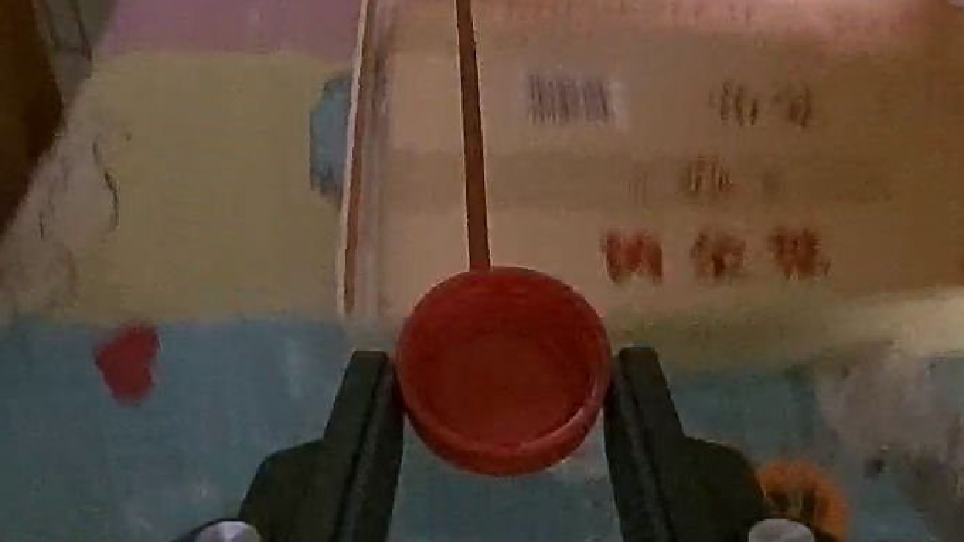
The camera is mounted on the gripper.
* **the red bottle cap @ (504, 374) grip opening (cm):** 3.0
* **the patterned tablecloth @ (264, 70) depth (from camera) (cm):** 32.8
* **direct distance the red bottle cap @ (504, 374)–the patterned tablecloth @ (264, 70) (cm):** 23.7
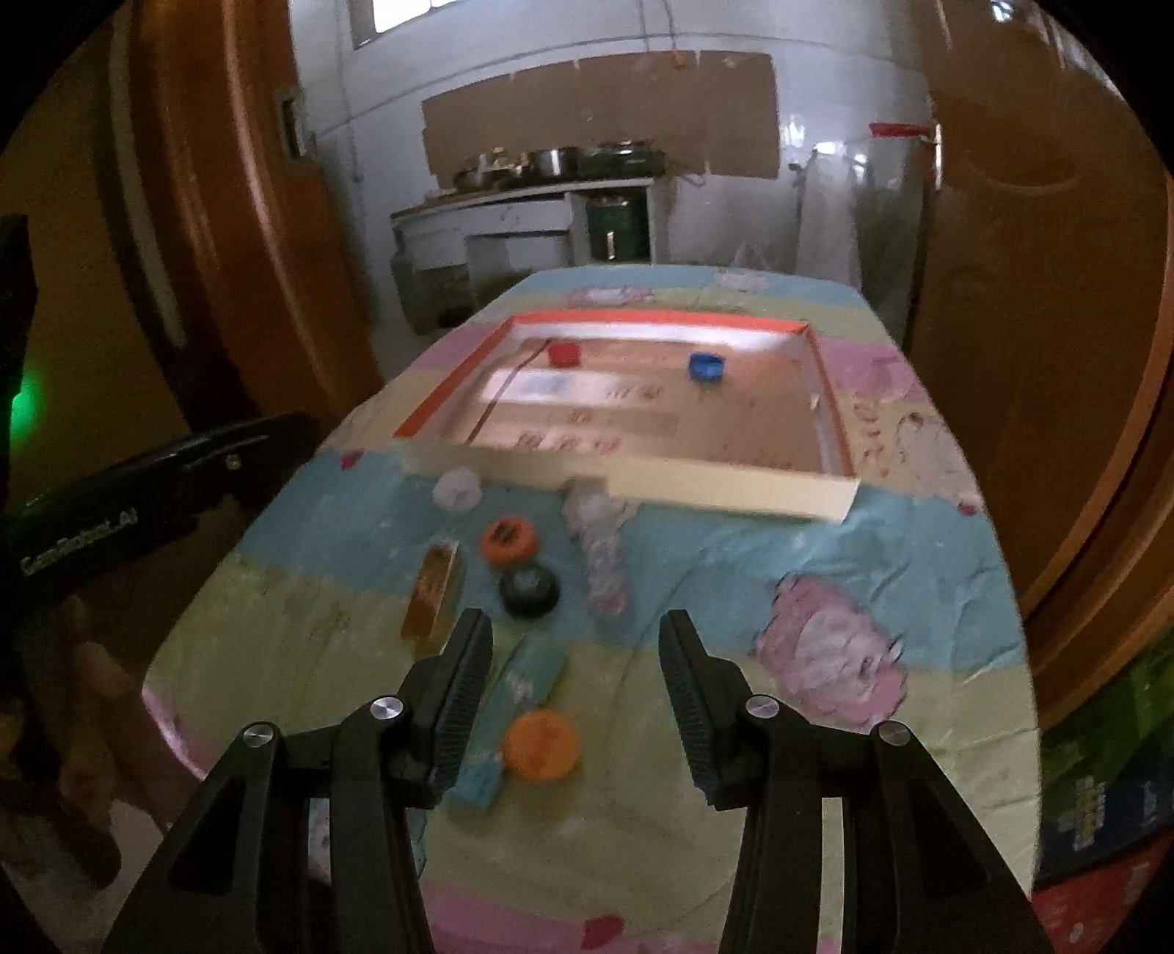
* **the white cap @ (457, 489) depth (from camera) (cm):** 28.0
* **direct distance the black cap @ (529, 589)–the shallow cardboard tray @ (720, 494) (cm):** 11.5
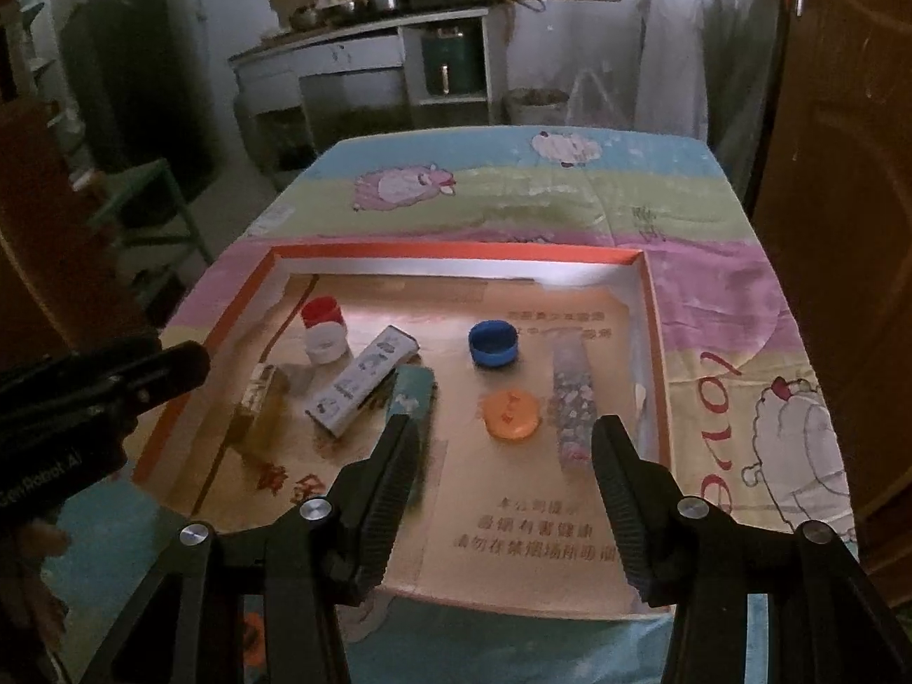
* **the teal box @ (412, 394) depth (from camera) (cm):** 23.2
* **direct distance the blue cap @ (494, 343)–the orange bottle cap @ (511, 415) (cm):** 5.2
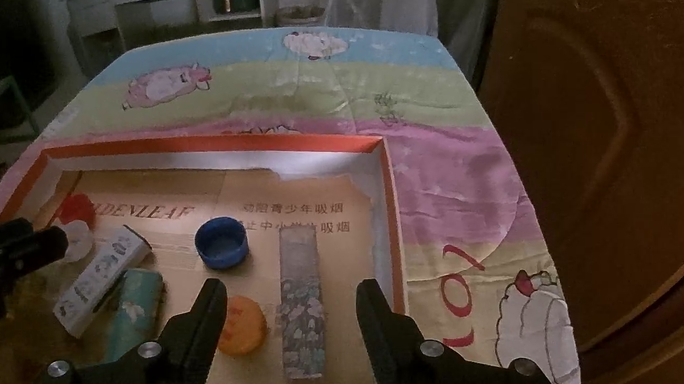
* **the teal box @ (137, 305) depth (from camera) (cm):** 15.3
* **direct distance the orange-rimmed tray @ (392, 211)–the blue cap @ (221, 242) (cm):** 9.8
